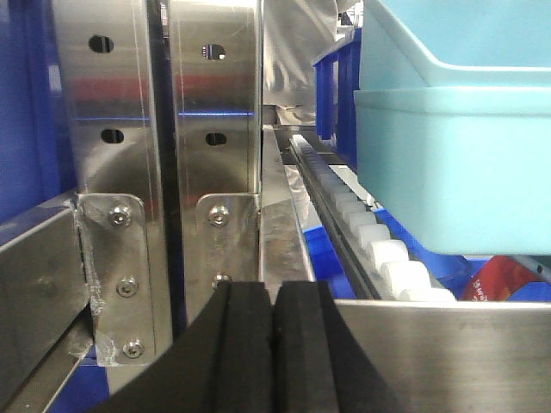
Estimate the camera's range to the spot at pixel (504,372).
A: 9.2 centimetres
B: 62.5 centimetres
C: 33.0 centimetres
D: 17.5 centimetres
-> D
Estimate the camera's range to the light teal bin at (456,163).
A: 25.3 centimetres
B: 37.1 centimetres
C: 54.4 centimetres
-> A
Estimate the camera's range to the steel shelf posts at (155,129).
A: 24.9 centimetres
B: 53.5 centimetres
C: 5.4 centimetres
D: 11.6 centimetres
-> A
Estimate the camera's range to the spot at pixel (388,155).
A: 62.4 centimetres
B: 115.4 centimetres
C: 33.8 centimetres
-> C
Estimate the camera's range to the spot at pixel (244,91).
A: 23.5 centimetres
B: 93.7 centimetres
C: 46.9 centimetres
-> A
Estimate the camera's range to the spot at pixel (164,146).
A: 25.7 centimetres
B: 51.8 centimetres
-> A
